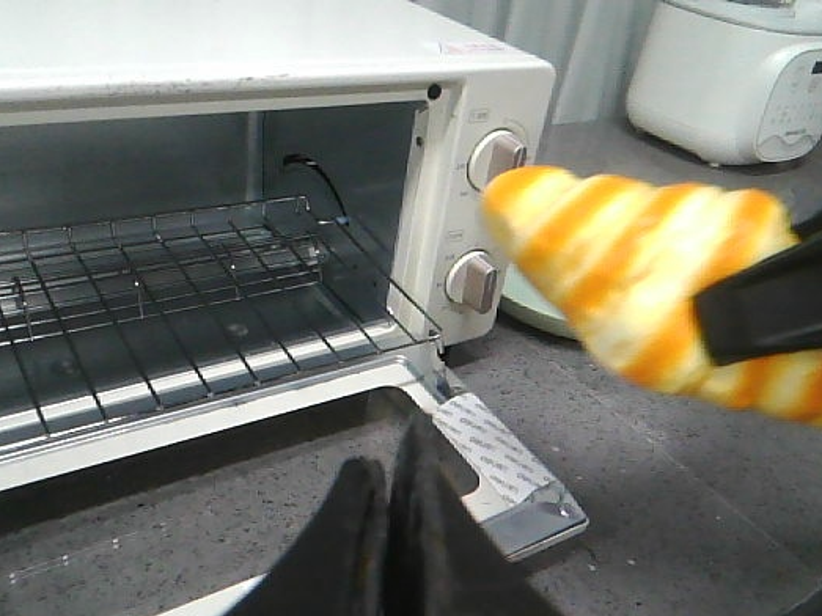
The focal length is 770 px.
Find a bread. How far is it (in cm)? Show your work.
Pixel: (621, 250)
Endpoints: (657, 391), (700, 184)
Size in pixels = √((700 - 657)² + (391 - 184)²) = 211 px
Real size ≈ 7.4 cm
Distance from the camera = focal length · real size / size in pixels = 770 · 7.4 / 211 = 27.0 cm
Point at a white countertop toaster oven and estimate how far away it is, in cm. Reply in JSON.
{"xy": [187, 219], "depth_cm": 56.5}
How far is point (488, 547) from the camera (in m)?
0.090
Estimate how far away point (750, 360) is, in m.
0.259
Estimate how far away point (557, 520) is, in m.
0.367
